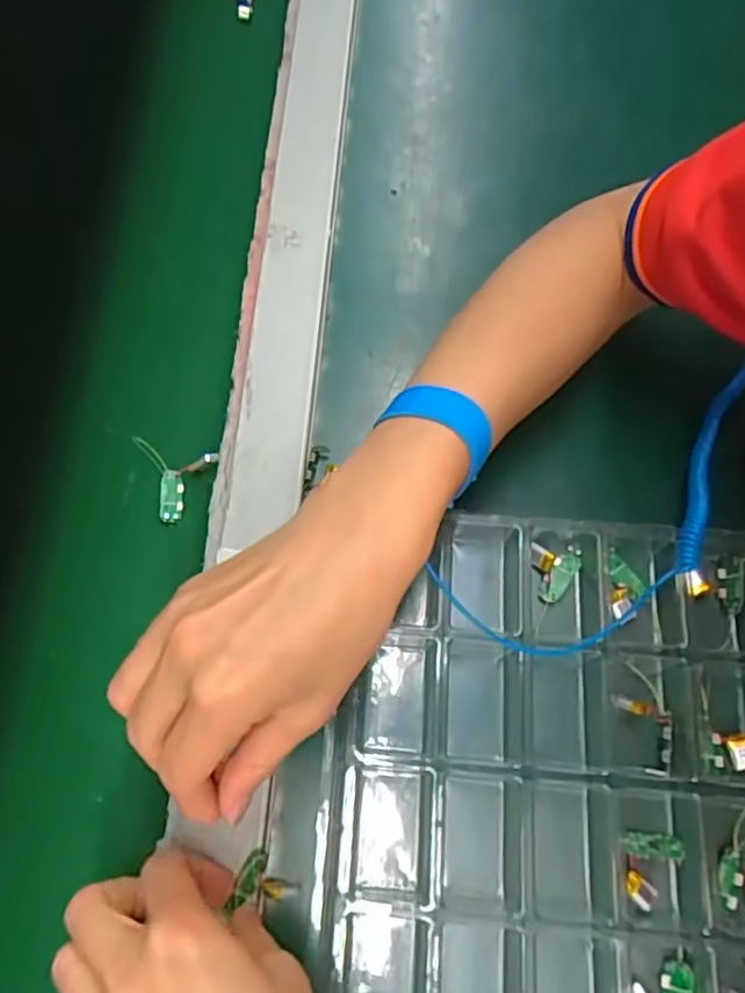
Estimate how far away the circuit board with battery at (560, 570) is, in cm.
36.2
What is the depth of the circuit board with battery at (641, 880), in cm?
31.7
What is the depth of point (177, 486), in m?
0.387
